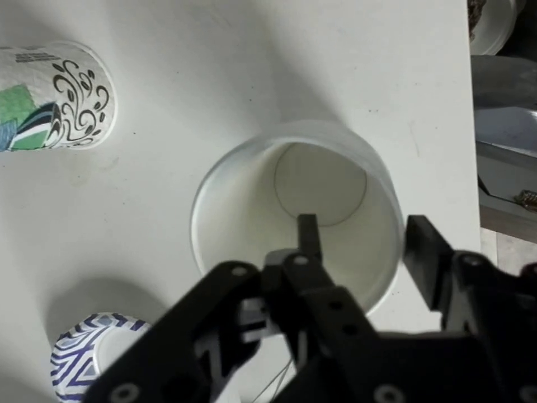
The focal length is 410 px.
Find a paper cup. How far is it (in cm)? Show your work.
Pixel: (17, 98)
Opposite edges: (16, 48), (21, 149)
Apparent size = √((21 − 16)² + (149 − 48)²) = 101 px
Real size ≈ 6.8 cm
Depth = focal length × real size / apparent size = 410 × 6.8 / 101 = 27.6 cm
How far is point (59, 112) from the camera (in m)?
0.288
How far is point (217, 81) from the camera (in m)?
0.321
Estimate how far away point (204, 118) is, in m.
0.331
